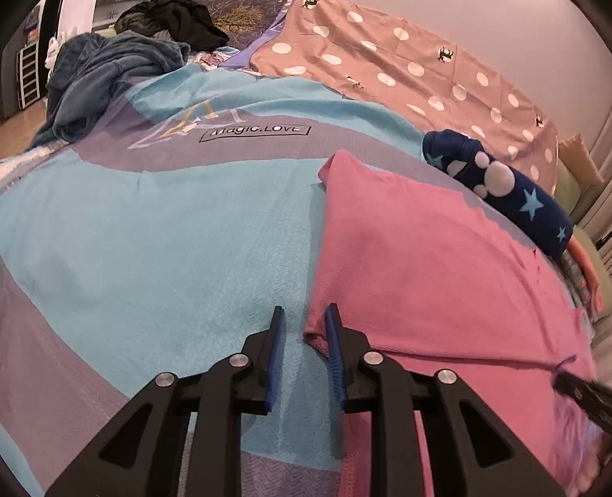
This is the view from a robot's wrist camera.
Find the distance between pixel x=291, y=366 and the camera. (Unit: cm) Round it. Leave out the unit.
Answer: 10
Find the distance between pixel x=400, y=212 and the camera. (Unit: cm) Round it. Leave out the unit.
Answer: 17
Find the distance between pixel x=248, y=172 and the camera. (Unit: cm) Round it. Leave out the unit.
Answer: 24
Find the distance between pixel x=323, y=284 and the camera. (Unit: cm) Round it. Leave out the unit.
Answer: 12
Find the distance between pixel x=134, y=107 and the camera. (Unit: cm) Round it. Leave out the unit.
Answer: 35
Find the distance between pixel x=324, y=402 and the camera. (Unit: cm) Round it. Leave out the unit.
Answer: 9
